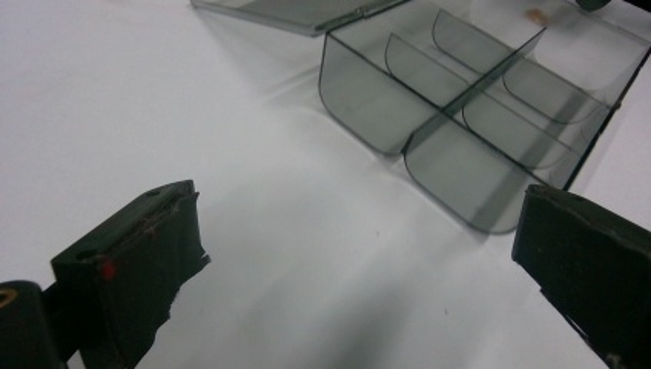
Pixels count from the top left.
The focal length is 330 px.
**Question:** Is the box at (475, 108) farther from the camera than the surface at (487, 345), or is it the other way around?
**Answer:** the box at (475, 108)

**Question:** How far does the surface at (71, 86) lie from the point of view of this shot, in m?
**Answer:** about 0.172 metres

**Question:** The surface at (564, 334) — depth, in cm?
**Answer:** about 13.5 centimetres

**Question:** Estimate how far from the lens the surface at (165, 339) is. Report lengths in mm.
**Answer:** about 112 millimetres

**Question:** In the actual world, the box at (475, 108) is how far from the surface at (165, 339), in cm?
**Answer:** about 20.4 centimetres

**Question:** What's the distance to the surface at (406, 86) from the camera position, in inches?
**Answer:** about 5.6 inches

